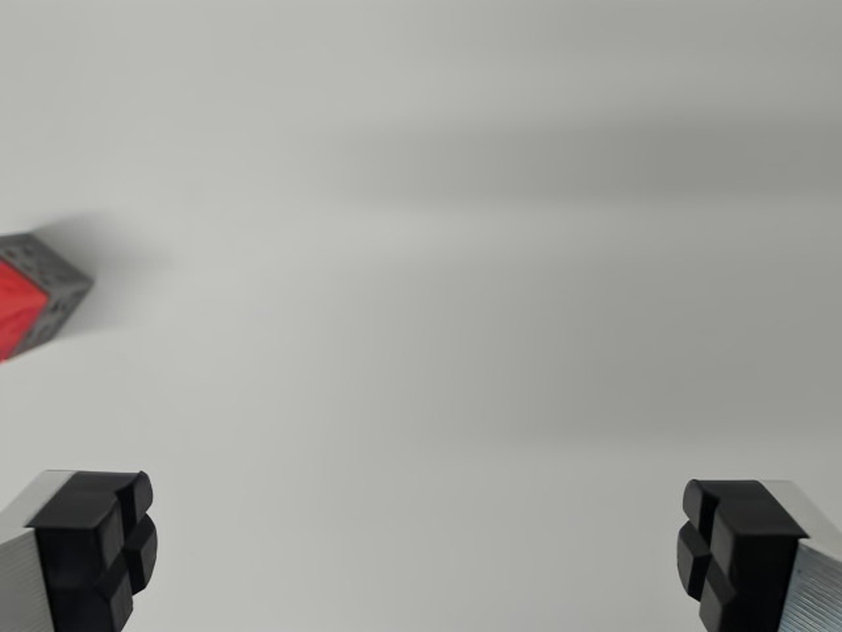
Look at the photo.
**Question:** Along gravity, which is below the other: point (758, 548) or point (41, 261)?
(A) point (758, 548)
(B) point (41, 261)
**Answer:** (B)

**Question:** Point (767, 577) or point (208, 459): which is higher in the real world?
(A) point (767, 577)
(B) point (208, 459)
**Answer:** (A)

